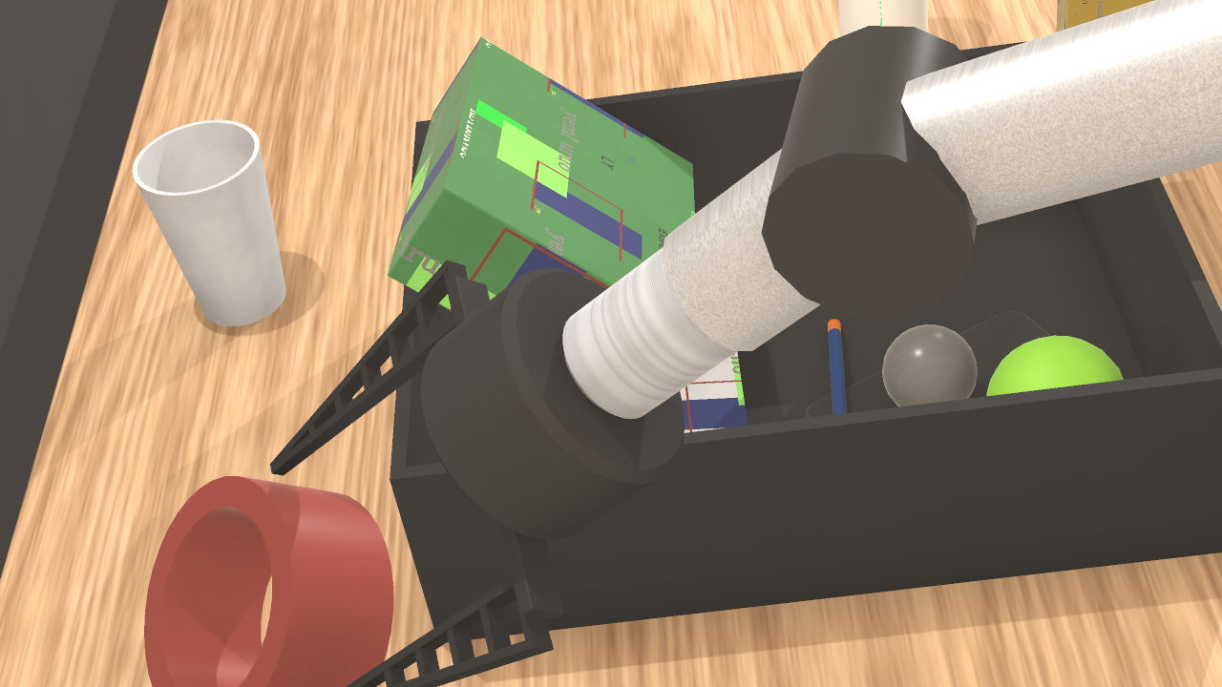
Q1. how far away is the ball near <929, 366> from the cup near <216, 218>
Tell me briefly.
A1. They're about 43.1 cm apart.

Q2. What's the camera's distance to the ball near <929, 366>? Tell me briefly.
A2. 95.3 cm, roughly.

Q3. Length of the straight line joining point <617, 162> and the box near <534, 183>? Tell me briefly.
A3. They're about 9.8 cm apart.

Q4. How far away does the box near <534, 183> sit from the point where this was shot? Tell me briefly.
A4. Somewhere near 91.7 cm.

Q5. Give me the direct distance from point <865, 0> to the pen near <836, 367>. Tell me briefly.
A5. Around 31.5 cm.

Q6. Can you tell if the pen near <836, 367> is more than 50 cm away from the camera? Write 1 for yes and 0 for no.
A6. 1

